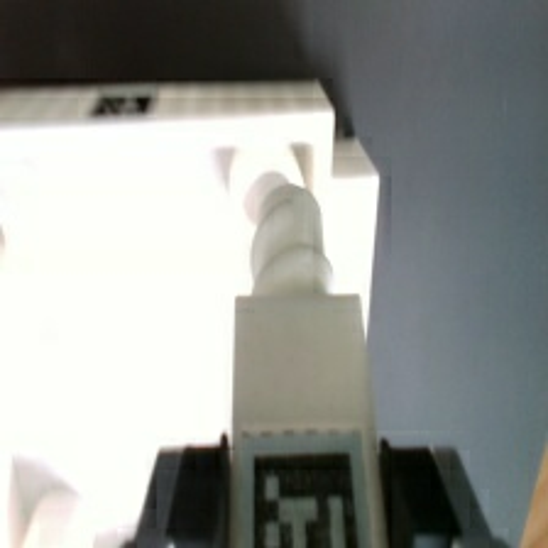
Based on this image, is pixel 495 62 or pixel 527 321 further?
pixel 527 321

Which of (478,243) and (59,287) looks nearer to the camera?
(59,287)

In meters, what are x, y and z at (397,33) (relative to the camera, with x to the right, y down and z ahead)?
(0.054, -0.060, 0.174)

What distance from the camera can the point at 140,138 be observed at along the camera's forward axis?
0.459 ft

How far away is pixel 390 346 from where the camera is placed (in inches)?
8.72

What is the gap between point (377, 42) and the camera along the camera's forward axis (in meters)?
0.175

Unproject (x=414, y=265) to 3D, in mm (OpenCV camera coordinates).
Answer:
(74, -1, 209)

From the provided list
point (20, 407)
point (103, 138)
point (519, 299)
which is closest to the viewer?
point (103, 138)

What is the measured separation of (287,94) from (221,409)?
10.6cm

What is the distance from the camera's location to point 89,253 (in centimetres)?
17.9

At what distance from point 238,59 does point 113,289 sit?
86mm

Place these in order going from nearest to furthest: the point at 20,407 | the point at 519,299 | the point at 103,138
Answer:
the point at 103,138 → the point at 20,407 → the point at 519,299

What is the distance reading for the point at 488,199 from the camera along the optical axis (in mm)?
204

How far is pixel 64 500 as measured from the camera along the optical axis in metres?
0.209

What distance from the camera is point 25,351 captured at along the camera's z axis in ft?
0.614

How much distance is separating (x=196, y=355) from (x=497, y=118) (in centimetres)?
16.6

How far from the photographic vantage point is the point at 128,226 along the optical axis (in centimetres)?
17.8

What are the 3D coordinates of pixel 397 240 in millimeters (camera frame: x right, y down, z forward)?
(63, -8, 204)

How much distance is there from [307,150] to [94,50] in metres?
0.091

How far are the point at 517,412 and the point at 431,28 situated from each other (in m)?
0.159

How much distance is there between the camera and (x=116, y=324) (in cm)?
19.1

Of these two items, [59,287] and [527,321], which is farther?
[527,321]
